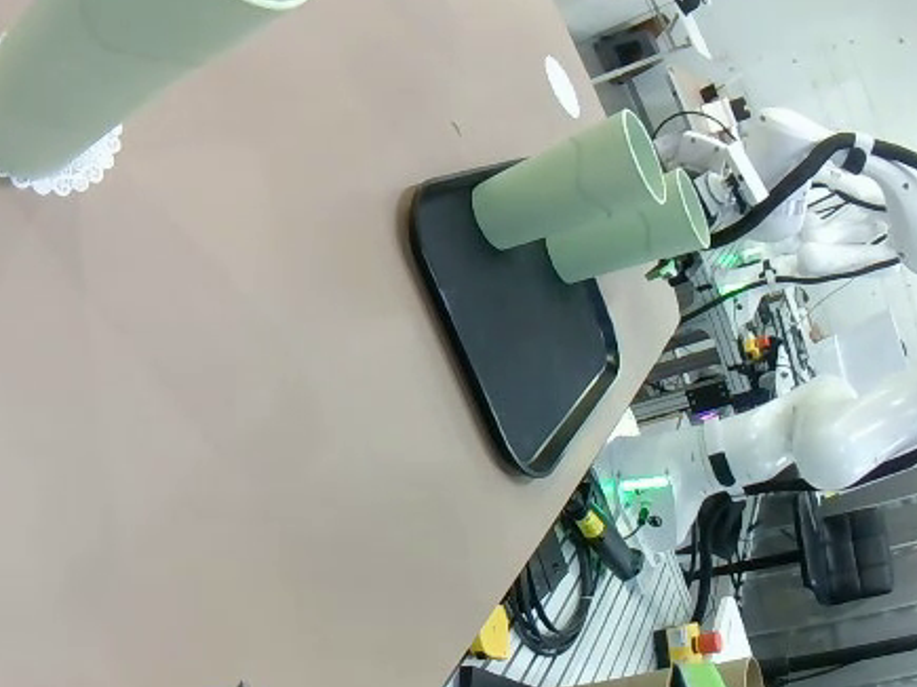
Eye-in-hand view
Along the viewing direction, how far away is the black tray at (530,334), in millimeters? 704 mm
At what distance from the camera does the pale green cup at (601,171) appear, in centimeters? 58.0 cm
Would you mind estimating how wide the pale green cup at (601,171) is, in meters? 0.069 m
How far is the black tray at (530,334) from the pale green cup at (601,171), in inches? 7.0 in
